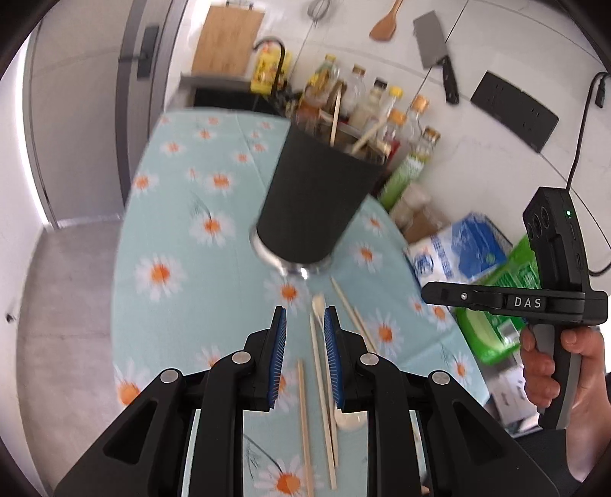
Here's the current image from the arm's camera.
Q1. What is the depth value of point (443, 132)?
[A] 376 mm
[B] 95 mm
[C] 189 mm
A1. A

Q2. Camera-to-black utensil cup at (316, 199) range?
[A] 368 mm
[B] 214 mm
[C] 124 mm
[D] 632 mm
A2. B

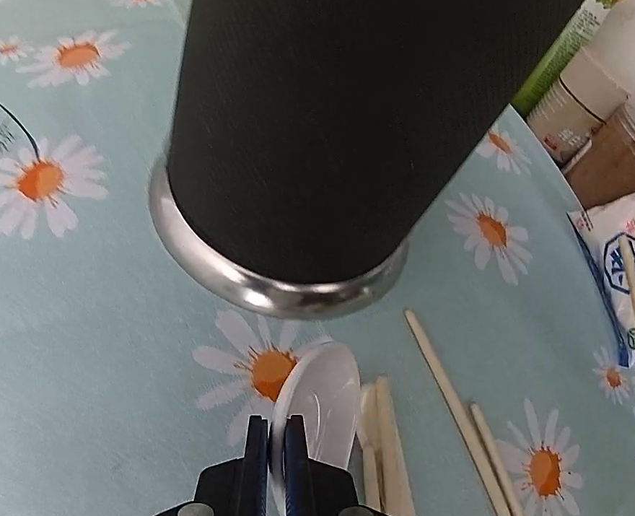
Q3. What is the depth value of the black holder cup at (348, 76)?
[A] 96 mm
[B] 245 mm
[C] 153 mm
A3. A

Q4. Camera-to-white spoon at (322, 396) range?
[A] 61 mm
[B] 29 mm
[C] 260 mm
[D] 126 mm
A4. D

